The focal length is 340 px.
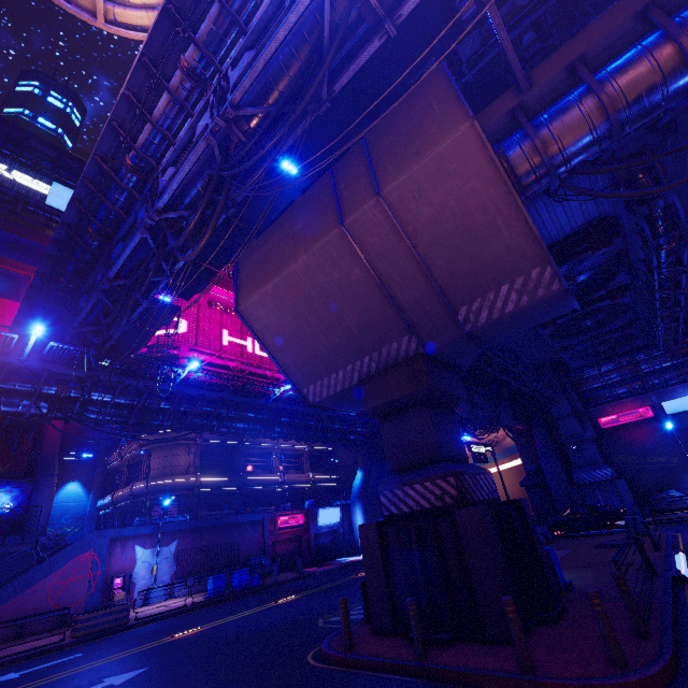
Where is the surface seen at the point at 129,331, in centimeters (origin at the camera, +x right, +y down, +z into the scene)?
(-1756, -101, 2817)

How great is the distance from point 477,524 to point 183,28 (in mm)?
17259

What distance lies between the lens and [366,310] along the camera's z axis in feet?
37.9

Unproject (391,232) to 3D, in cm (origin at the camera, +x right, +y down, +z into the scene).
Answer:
(141, -327, 1011)

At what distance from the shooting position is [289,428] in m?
31.0

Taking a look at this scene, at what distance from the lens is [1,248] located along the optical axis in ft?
119

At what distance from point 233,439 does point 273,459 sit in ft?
20.0

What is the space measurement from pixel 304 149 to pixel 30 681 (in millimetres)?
22558

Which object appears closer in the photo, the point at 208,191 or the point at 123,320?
the point at 208,191

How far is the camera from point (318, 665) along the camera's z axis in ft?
27.8

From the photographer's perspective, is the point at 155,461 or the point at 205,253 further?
the point at 155,461

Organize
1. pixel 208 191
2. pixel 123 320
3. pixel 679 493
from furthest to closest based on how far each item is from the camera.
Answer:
1. pixel 679 493
2. pixel 123 320
3. pixel 208 191

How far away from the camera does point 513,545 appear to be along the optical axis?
9.30 meters

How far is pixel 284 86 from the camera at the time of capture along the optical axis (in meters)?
9.98

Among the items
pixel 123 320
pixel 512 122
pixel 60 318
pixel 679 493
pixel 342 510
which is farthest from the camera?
pixel 342 510

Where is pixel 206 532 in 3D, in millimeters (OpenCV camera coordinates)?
(-10714, 14748, 26891)

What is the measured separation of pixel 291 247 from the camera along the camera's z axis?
12.2 metres

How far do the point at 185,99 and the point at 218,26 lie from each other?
109 inches

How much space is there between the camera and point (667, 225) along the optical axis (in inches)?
475

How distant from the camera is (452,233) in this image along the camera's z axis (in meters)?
9.52

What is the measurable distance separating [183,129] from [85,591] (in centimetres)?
2575

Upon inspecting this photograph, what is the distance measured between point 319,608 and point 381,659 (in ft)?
26.3

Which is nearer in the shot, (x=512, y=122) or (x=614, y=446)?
(x=512, y=122)
